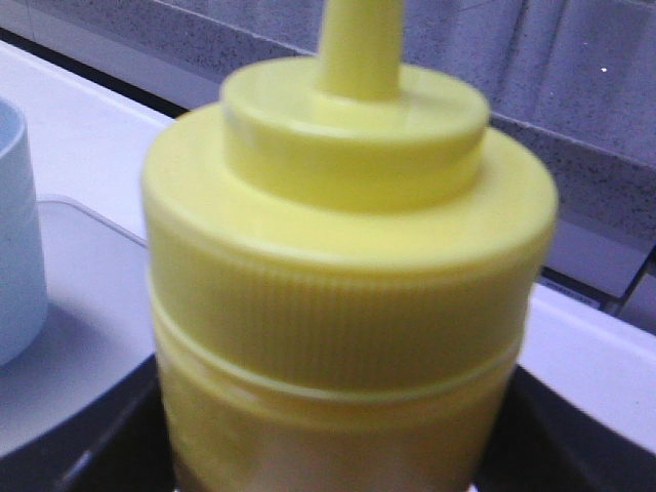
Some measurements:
How far is the cup at <15, 247> located from point <31, 270>? Report lengths in cm. Answer in JSON.
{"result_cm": 1.6}
in the picture how much farther away point <562, 327> is than point <359, 198>
Report lengths in cm. Answer in JSON.
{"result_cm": 22.9}
Point <85, 233> vs the bottle at <349, 267>: is the first one nearer the camera? Answer in JSON.
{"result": false}
